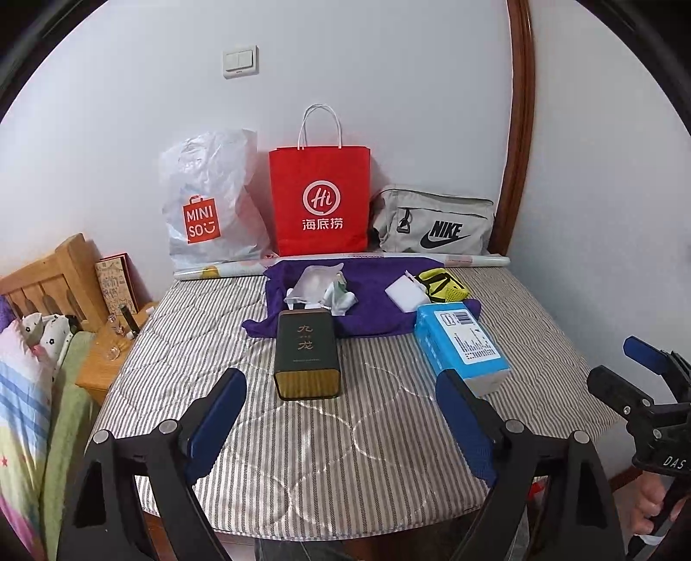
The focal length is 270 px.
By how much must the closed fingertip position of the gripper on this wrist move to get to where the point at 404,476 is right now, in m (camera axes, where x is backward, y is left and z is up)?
(-0.116, -0.071, -0.163)

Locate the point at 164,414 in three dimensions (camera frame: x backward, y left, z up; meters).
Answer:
(-0.290, 0.249, -0.160)

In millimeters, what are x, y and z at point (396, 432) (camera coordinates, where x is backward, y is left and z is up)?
(-294, -68, -162)

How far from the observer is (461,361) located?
31.0cm

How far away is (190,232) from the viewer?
0.514m

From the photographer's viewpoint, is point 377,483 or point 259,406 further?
point 259,406

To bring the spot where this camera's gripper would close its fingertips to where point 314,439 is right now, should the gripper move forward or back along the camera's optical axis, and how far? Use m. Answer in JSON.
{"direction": "forward", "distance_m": 0.156}

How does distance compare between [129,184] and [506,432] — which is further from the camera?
[129,184]

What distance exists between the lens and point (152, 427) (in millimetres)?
267

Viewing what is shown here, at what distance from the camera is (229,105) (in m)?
0.485

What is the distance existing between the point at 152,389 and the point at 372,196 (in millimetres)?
670

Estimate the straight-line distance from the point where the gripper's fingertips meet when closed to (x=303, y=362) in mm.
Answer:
185

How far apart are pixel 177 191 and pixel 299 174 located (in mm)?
280

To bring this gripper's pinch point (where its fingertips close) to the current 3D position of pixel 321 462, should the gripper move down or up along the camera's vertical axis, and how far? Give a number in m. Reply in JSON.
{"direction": "down", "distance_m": 0.149}

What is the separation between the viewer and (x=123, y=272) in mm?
658

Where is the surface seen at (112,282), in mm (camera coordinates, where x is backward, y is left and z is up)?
(-660, 783, 61)

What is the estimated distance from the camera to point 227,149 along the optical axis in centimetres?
46.7

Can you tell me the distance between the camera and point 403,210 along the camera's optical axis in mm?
616

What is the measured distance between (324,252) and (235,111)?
0.442 meters

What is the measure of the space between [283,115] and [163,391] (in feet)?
2.105

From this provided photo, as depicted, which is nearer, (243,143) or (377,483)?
(377,483)

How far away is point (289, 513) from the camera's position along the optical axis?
8.23 inches

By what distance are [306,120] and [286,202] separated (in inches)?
8.96

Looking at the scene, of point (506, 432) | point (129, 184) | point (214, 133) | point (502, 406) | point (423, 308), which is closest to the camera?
point (506, 432)

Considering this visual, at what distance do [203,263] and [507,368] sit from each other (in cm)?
63.1

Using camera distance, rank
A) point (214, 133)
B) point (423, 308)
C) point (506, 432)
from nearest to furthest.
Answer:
point (506, 432)
point (423, 308)
point (214, 133)

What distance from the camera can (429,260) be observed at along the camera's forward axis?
23.21 inches
